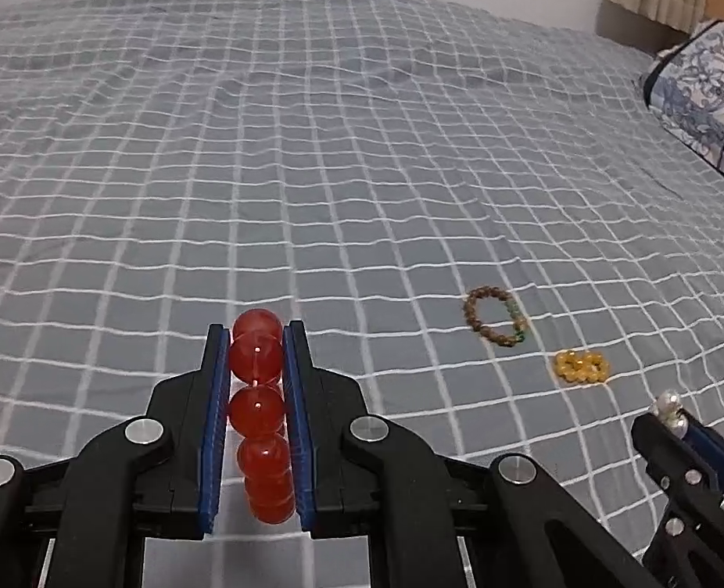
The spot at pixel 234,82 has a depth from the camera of 69.4 cm.
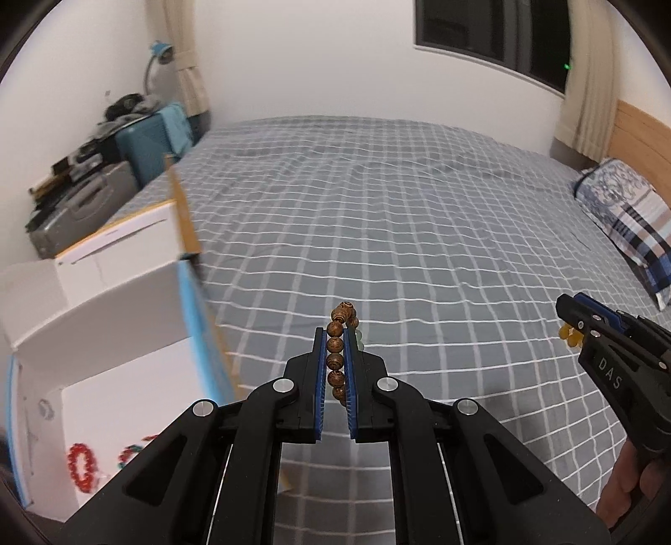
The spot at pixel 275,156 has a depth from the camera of 80.6 cm.
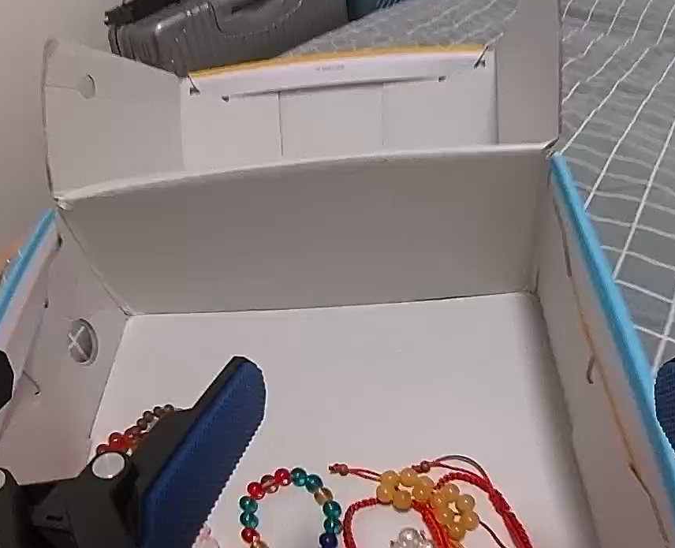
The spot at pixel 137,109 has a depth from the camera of 42.3 cm.
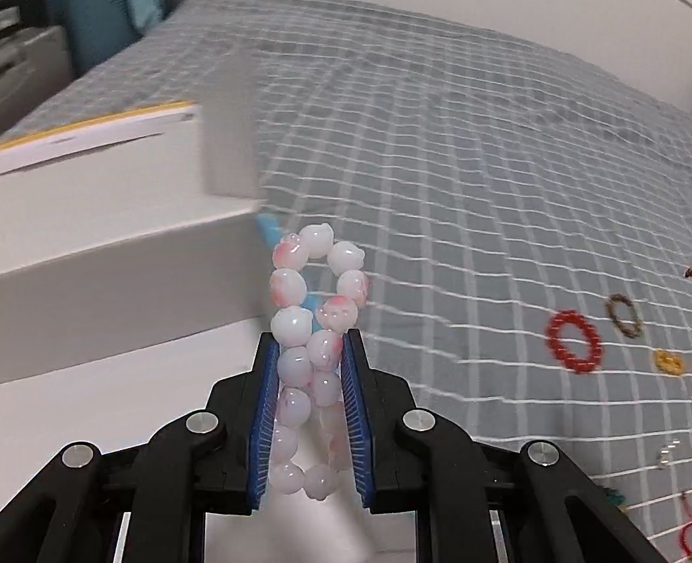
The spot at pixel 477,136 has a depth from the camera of 67.2 cm.
